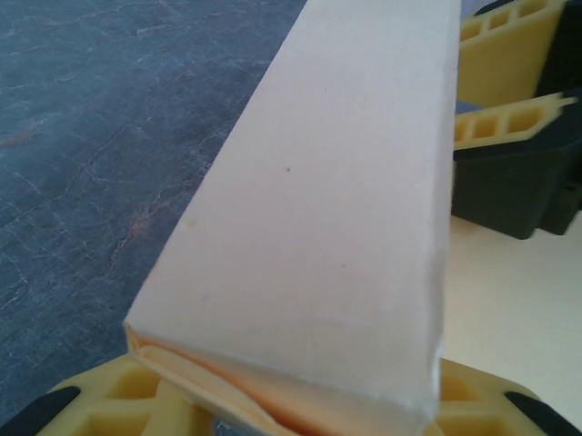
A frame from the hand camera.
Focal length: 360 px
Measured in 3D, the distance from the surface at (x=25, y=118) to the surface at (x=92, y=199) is 81 mm.
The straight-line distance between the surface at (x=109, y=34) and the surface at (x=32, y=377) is 280 mm.
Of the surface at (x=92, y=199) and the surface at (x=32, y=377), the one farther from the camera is the surface at (x=92, y=199).
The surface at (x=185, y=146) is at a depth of 264 mm.
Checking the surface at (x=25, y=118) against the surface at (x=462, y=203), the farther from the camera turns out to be the surface at (x=25, y=118).
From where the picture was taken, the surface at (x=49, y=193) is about 213 mm away.
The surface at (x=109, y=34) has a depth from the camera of 311 mm.
